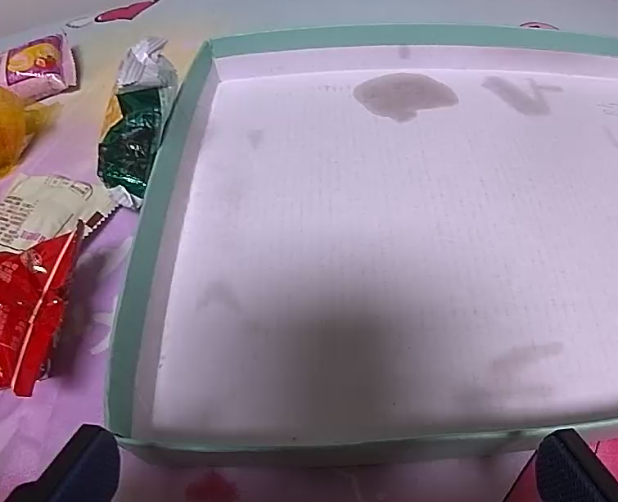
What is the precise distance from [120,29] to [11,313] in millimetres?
292

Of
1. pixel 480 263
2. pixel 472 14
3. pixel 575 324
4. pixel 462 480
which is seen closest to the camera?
pixel 462 480

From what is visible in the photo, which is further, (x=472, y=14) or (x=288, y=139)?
(x=472, y=14)

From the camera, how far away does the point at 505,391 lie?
0.165 m

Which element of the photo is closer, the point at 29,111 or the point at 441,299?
the point at 441,299

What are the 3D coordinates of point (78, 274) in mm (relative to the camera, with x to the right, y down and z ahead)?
(-108, 10, 218)

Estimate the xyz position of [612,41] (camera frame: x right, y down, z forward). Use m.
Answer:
(0.194, -0.139, 0.262)

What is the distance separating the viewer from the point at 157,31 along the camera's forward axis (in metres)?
0.353

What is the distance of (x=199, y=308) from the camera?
199mm

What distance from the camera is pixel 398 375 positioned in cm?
17.4

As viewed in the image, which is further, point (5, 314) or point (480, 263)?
point (480, 263)

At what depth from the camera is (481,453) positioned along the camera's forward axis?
0.492 feet

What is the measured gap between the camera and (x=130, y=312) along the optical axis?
0.178 metres

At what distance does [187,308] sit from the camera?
0.199 m

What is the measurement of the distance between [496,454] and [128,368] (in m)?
0.132

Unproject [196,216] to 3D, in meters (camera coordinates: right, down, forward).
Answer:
(-0.052, -0.016, 0.229)

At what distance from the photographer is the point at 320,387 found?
17.4 cm

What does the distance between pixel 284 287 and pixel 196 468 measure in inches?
3.11

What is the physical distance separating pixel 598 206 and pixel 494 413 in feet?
0.389

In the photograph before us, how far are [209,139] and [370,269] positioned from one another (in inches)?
4.66

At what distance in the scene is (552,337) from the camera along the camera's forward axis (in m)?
0.175

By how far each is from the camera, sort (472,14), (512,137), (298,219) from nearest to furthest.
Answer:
(298,219)
(512,137)
(472,14)

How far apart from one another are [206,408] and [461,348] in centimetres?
9.6
